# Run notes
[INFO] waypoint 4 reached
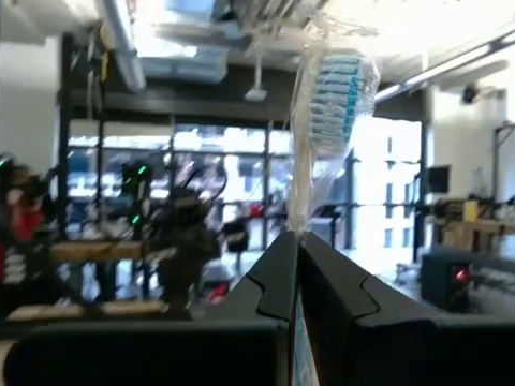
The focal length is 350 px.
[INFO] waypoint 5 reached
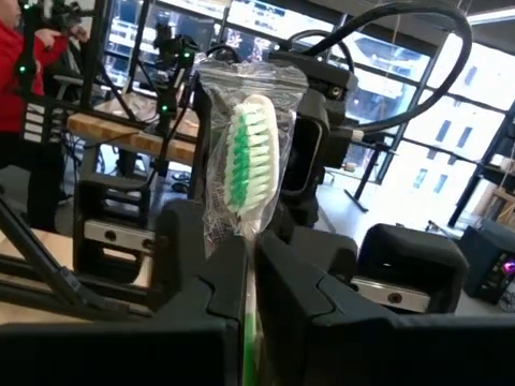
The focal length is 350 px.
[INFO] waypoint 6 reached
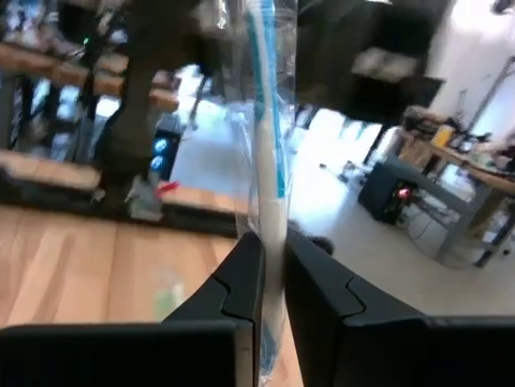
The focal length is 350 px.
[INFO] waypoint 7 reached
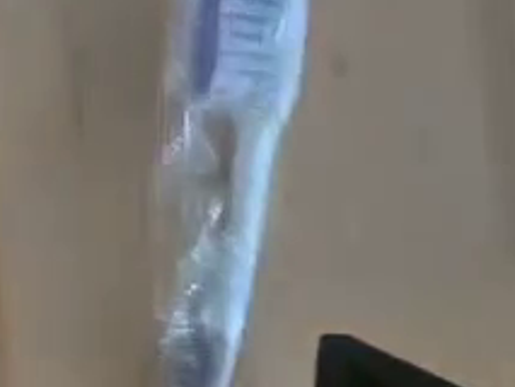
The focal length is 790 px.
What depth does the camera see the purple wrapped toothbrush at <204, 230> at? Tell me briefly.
14cm, roughly.
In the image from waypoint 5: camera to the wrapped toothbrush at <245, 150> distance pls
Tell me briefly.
About 11cm.
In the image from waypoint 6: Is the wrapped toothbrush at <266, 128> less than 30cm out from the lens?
Yes.
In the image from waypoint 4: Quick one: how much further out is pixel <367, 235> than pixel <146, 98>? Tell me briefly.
Something like 72cm.
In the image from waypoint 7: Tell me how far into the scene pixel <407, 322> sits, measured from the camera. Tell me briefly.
Looks like 14cm.
